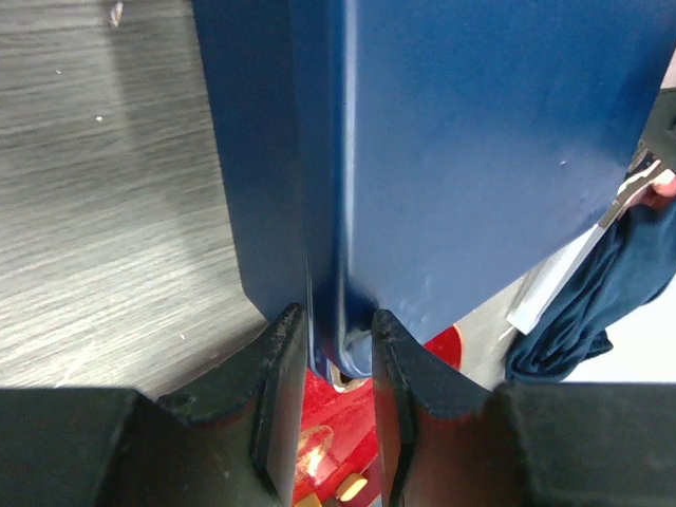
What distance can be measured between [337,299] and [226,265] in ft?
0.249

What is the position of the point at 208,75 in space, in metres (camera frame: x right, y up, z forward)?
(-0.039, 0.054, 0.139)

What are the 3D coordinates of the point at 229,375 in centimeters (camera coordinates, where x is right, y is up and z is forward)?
(-2.0, -2.3, 8.5)

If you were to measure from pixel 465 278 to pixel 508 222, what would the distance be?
2.7 cm

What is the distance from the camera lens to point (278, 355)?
9.6 cm

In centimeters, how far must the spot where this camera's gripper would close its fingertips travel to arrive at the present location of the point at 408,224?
3.8

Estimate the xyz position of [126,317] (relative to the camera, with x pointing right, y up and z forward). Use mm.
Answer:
(-80, -24, 172)

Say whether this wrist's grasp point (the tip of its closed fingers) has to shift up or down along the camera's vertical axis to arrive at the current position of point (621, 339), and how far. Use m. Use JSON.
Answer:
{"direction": "down", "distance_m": 0.123}

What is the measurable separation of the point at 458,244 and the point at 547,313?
16.26 inches

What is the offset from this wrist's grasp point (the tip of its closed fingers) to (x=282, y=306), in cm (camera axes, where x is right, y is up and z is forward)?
(-1.9, -0.1, 1.7)

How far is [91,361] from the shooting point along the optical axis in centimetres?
17.3

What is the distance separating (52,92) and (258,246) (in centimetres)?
7.5

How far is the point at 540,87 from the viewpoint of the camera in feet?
0.456

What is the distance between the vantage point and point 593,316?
536 millimetres

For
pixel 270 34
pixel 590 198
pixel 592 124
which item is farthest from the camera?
pixel 590 198

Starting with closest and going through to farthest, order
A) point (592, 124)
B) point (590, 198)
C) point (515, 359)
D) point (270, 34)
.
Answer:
point (270, 34) < point (592, 124) < point (590, 198) < point (515, 359)

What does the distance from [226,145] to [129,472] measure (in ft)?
0.419

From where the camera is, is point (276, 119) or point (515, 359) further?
point (515, 359)

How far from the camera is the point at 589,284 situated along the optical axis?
0.513 m

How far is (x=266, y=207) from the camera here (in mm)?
143

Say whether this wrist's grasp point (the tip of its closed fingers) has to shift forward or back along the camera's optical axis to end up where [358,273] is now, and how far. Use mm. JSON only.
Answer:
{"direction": "back", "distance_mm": 21}

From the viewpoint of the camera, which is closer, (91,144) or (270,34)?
(270,34)

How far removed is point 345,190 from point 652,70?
16.3 centimetres

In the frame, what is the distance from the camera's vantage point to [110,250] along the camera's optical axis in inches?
6.04

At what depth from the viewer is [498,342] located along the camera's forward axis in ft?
1.677

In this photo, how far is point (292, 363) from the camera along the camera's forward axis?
10.3 cm
